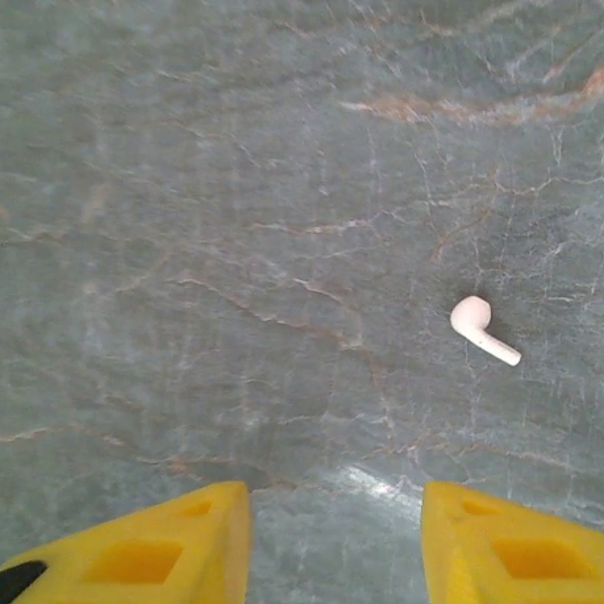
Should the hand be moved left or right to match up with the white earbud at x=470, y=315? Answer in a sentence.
To center on the white earbud at x=470, y=315, the arm must translate right.

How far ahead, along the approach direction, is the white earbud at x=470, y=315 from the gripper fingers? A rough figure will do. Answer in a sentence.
Projected onto the approach axis, the distance from the fingertips to the white earbud at x=470, y=315 comes to 11 cm.

